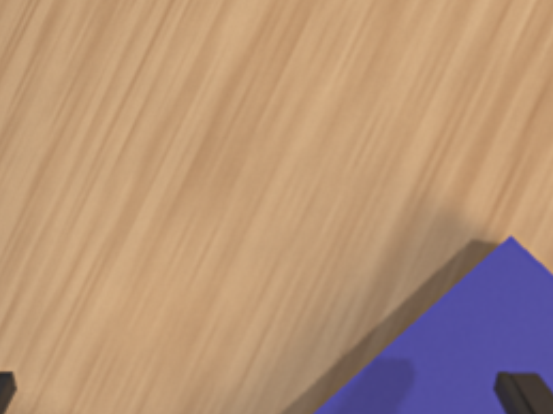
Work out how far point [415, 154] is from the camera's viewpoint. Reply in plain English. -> The estimated depth of point [415, 154] from the camera is 160 mm.
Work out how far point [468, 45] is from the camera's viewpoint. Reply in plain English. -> The estimated depth of point [468, 45] from the camera is 164 mm.
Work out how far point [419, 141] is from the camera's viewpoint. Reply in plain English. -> The estimated depth of point [419, 141] from the camera is 160 mm.
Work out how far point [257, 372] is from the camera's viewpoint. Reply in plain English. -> The estimated depth of point [257, 372] from the camera is 153 mm.
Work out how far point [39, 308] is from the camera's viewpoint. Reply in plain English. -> The estimated depth of point [39, 308] from the camera is 169 mm.
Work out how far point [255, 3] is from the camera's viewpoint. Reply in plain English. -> The estimated depth of point [255, 3] from the camera is 179 mm.
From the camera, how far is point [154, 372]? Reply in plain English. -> The camera depth at point [154, 372] is 158 mm.
